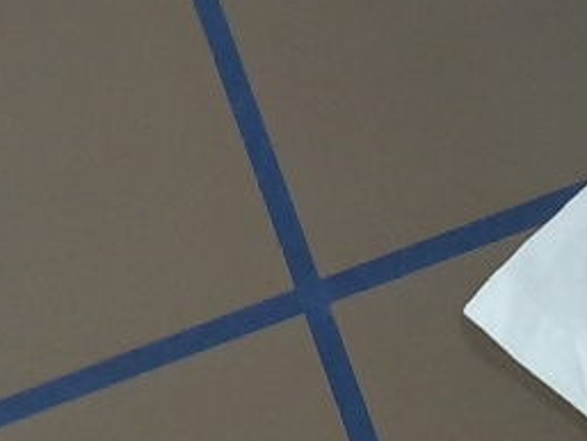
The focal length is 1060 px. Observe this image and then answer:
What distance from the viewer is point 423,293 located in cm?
38.5

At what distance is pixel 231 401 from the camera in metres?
0.38

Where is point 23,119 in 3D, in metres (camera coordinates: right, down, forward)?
(-0.104, -0.038, 0.420)

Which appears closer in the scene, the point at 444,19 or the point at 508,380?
the point at 508,380

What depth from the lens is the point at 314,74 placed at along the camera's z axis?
1.350ft

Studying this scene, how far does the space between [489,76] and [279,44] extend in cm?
8.1

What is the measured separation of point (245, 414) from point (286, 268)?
5.6cm

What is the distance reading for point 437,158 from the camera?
0.40 metres

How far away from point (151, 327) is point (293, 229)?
2.52 inches

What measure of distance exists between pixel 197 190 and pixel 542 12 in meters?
0.15

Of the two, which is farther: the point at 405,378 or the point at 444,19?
the point at 444,19

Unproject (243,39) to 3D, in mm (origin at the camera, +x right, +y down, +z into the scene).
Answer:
(-19, -69, 418)

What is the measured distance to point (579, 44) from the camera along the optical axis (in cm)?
40.2

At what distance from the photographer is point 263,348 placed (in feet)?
1.27

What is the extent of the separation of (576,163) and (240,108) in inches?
5.01

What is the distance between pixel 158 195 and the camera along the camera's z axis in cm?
40.6

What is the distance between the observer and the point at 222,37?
0.42 m

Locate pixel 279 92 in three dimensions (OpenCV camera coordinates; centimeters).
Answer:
(-0.5, -4.8, 41.1)

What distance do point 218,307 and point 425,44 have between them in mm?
127

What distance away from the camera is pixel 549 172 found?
39.2 centimetres
